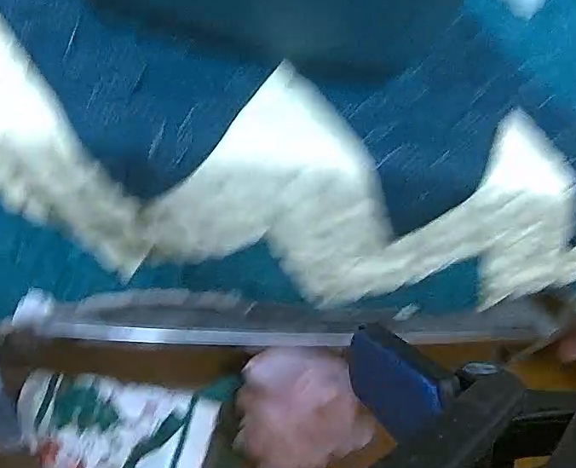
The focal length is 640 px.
Looking at this photo, what's the depth of pixel (480, 14)?
approx. 40.6 centimetres
Estimate the camera's range to pixel (59, 456).
approx. 50.5 centimetres
Estimate depth: pixel (454, 22).
approx. 39.0 centimetres
Distance from camera: which is greater, pixel (192, 315) or pixel (80, 85)?
pixel (192, 315)
From the camera, how far is pixel (290, 361)?
approx. 58.3 centimetres
Along the viewing direction, how far away is pixel (162, 145)?
approx. 27.6 centimetres
